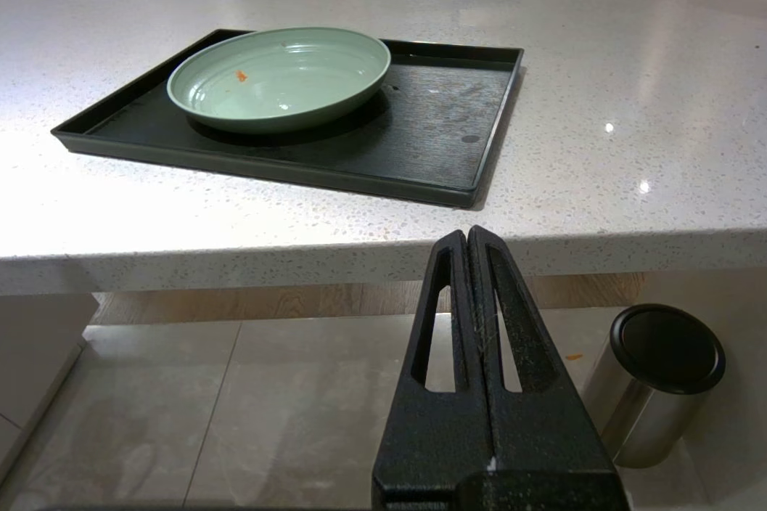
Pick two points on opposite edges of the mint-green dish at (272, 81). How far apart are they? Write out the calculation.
Real size ≈ 19.0 cm
Opposite edges: (167, 91), (386, 71)
Size in pixels = √((386 - 167)² + (91 - 71)²) = 220 px
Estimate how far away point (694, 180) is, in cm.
32.8
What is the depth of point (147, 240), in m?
0.29
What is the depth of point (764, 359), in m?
0.77
